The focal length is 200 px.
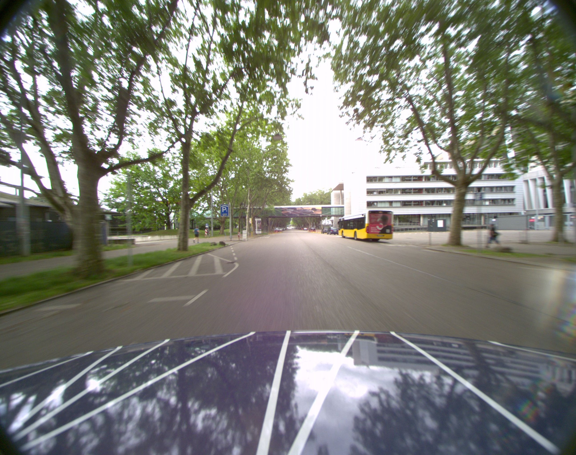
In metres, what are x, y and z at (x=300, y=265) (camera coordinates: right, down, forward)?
(0.50, 1.55, 8.71)

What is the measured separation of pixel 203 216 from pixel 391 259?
3438cm

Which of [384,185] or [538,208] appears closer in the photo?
[384,185]

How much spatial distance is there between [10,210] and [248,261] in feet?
62.8

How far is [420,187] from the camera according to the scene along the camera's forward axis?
47037 millimetres

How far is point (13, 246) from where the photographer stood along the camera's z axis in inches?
444

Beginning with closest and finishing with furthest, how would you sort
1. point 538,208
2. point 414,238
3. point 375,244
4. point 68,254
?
point 68,254, point 375,244, point 414,238, point 538,208

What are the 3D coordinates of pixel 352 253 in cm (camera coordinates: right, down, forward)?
(383, 144, 1233)

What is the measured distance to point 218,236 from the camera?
119 feet

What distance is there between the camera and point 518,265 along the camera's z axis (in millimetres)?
8289

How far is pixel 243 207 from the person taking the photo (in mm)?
61431

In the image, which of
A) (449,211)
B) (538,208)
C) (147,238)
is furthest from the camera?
(538,208)

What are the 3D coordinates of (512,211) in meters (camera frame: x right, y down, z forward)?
(51.99, -4.24, 47.15)

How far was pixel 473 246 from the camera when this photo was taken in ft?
51.3

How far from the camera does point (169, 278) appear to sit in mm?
7665

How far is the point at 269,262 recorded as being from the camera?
31.6ft

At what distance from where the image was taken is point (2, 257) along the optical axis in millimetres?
10850

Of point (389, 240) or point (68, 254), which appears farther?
point (389, 240)

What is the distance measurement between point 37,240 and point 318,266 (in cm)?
1717

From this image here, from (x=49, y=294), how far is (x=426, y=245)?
21.7m

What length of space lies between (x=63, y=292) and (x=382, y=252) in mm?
13981

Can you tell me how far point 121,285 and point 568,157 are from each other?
29519mm

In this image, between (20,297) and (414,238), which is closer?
(20,297)
